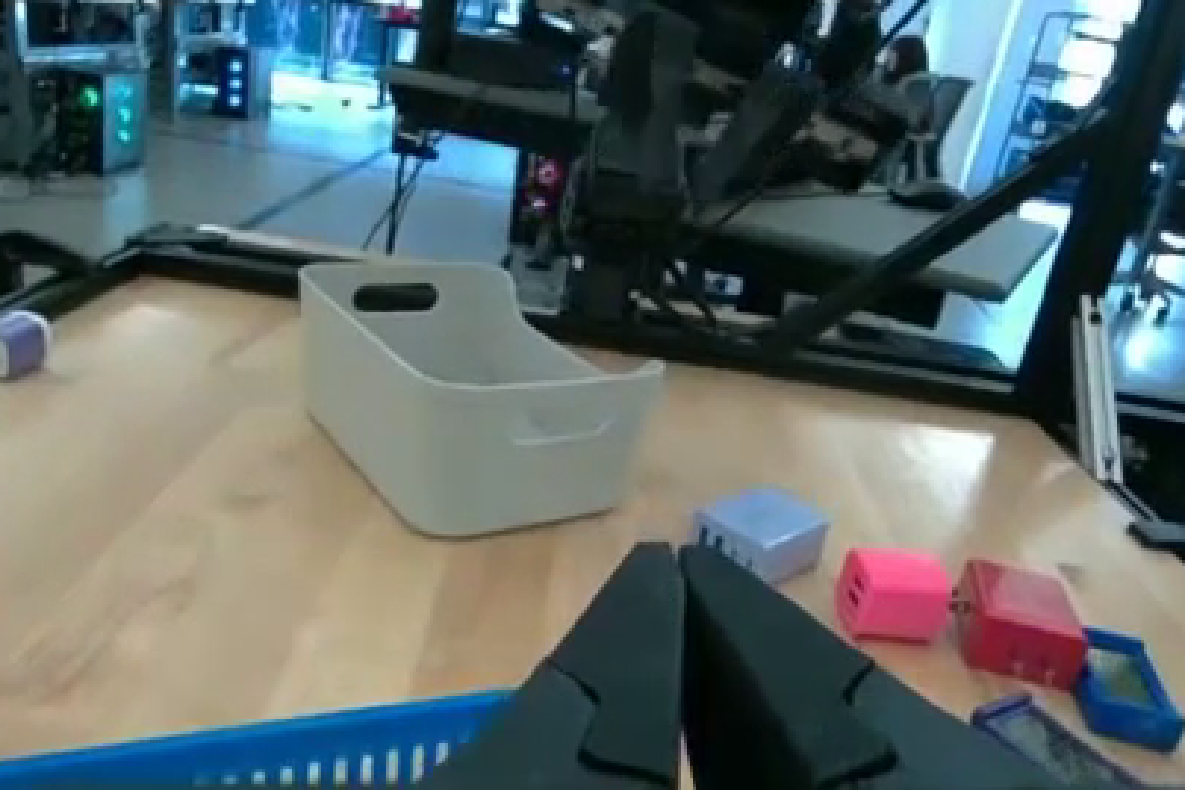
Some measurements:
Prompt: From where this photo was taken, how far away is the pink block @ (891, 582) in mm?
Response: 427 mm

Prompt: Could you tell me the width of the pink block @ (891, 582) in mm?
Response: 49 mm

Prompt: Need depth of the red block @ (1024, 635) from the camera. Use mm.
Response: 418 mm

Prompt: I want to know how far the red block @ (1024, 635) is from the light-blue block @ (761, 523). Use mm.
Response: 125 mm

